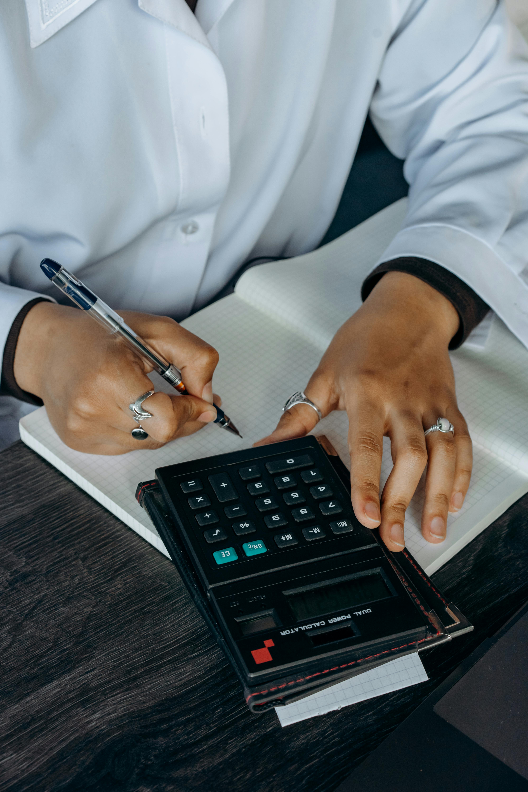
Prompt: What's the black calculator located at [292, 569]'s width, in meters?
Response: 0.091 m

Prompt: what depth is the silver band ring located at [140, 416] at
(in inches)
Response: 15.3 in

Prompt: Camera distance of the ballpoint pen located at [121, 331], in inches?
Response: 15.7 in

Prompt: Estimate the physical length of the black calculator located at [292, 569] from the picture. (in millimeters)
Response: 128 mm

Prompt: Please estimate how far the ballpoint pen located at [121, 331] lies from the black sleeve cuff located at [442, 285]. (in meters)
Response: 0.191 m

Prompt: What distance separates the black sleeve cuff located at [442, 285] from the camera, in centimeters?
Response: 47.6 cm

